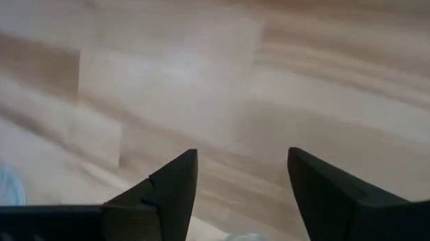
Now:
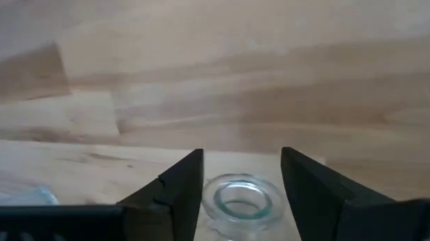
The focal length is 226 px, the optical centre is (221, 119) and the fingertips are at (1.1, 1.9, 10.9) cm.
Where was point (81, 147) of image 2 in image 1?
[71, 156]
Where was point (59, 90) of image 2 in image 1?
[67, 96]
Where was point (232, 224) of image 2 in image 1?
out of view
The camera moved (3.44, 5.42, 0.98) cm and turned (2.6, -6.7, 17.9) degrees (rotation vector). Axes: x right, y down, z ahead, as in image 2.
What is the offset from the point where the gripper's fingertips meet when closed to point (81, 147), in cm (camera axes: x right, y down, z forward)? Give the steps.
In image 1: (71, 156)
Lens distortion: small
With the camera's turn undone = (71, 156) rotated by (-2.6, 6.7, -17.9) degrees = (123, 202)
Shift in y = 202 - 147 = 55 px
Pixels from centre = 202 - 119 = 83 px
Depth = (focal length · move down - pixels from centre · move ahead) / shift = (226 · 5.42 - 83 · 0.98) / 55 = (1224.92 - 81.34) / 55 = 1143.58 / 55 = 20.8 cm
Right of the camera ≈ -13.1 cm
Down from the camera ≈ 2.6 cm
From the fingertips = (right, down, depth) - fingertips = (-13.1, 2.6, 20.8) - (1.1, 1.9, 10.9) = (-14.2, 0.7, 9.9) cm
Between the fingers? no
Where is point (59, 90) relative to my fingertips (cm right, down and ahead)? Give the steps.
In image 1: (67, 96)
Lens distortion: small
With the camera's turn undone = (67, 96) rotated by (-2.6, 6.7, -17.9) degrees = (104, 149)
Shift in y = 149 - 90 = 59 px
Pixels from centre = 149 - 119 = 30 px
Depth = (focal length · move down - pixels from centre · move ahead) / shift = (226 · 5.42 - 30 · 0.98) / 59 = (1224.92 - 29.4) / 59 = 1195.52 / 59 = 20.3 cm
Right of the camera ≈ -14.8 cm
Down from the camera ≈ -2.6 cm
From the fingertips = (right, down, depth) - fingertips = (-14.8, -2.6, 20.3) - (1.1, 1.9, 10.9) = (-15.9, -4.5, 9.4) cm
Between the fingers? no
